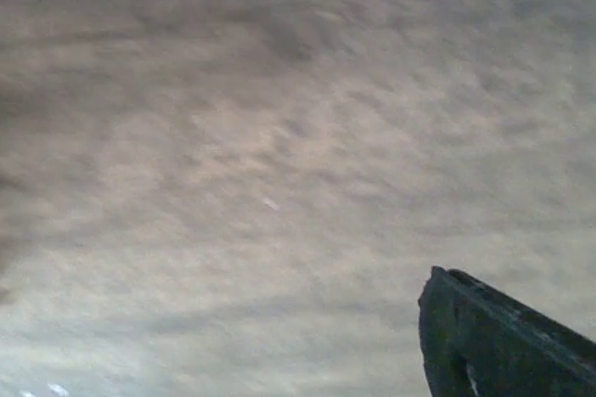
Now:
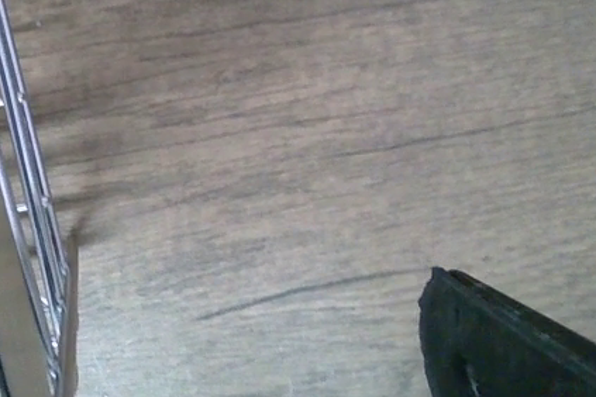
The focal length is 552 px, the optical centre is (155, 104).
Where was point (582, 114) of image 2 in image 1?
out of view
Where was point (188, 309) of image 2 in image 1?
out of view
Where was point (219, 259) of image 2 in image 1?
out of view
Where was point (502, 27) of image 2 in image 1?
out of view
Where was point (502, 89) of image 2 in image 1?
out of view
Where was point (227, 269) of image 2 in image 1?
out of view
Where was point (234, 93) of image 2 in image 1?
hidden
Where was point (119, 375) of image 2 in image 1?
out of view
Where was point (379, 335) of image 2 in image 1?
out of view
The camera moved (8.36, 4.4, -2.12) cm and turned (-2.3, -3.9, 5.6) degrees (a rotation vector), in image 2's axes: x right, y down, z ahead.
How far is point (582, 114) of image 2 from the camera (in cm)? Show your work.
In image 1: out of view, so can't triangulate
Depth by eye ≈ 17.1 cm
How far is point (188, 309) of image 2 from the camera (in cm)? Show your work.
In image 1: out of view, so can't triangulate
Depth by eye ≈ 18.2 cm
